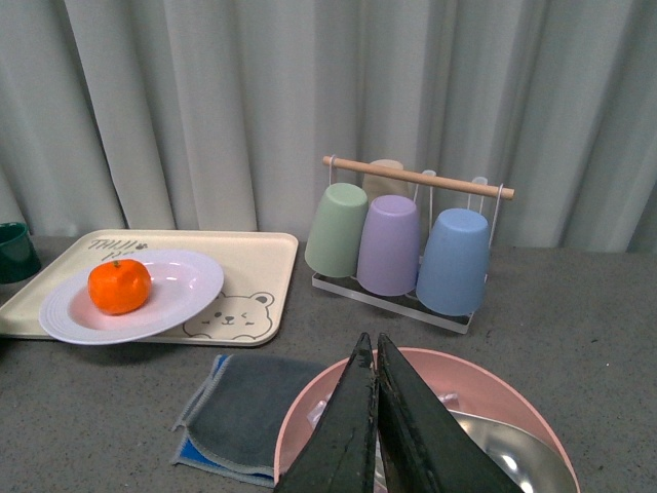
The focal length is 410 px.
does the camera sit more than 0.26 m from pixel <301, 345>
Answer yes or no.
Yes

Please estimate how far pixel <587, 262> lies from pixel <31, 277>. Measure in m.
Looks like 0.903 m.

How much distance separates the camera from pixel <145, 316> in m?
0.532 m.

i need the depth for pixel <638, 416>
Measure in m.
The depth is 0.417 m.

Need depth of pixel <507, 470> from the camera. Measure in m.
Close to 0.275 m.

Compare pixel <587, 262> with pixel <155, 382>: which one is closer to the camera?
Pixel <155, 382>, by the look of it.

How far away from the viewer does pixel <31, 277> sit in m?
It's 0.644 m away.

